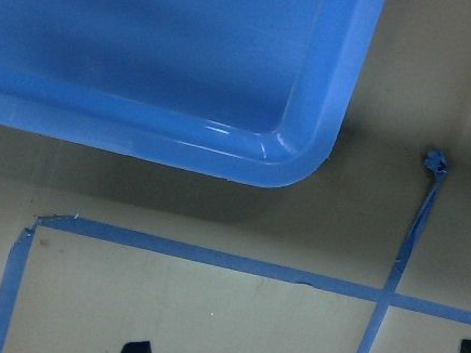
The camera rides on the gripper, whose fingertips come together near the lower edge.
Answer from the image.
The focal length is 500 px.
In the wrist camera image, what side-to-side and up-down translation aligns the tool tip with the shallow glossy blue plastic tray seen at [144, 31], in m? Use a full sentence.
The gripper is lined up with the shallow glossy blue plastic tray once it moves 0.08 m left and 0.12 m up.
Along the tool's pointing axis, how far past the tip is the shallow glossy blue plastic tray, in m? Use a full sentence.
In the pointing direction, the distance still to close between the jaws and the shallow glossy blue plastic tray is 0.12 m.
